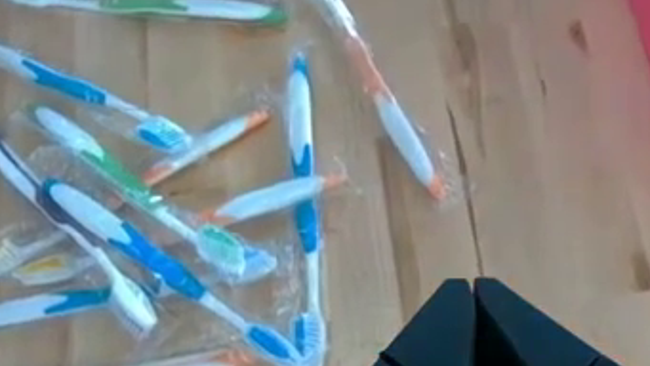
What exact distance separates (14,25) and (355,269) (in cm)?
27.2

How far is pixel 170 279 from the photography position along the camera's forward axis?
0.329 meters

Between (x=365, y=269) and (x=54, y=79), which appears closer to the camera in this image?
(x=365, y=269)

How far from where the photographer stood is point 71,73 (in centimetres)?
40.7

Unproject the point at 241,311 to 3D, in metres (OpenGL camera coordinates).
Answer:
(-0.042, -0.066, -0.328)

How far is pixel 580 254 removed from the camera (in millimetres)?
308

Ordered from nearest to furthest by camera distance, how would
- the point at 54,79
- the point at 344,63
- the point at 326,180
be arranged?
1. the point at 326,180
2. the point at 344,63
3. the point at 54,79

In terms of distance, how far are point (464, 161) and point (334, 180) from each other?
7.2 centimetres

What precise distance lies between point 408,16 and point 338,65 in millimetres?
53

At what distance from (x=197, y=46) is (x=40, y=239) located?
0.141m

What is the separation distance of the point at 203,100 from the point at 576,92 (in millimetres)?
217

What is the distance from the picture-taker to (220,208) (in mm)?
350

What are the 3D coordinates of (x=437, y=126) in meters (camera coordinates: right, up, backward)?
(0.064, 0.032, -0.348)

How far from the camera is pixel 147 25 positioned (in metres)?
0.408

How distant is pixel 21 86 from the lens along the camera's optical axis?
411 mm

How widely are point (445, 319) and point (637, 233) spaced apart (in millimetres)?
266

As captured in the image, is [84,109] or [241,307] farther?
[84,109]

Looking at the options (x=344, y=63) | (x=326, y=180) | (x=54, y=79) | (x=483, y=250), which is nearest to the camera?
(x=483, y=250)

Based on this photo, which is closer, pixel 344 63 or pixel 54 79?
pixel 344 63

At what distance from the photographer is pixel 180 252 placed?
34.0cm

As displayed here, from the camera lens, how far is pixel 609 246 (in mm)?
307

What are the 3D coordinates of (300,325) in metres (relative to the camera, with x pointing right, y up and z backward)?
(-0.012, -0.071, -0.316)

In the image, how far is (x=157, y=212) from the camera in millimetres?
349
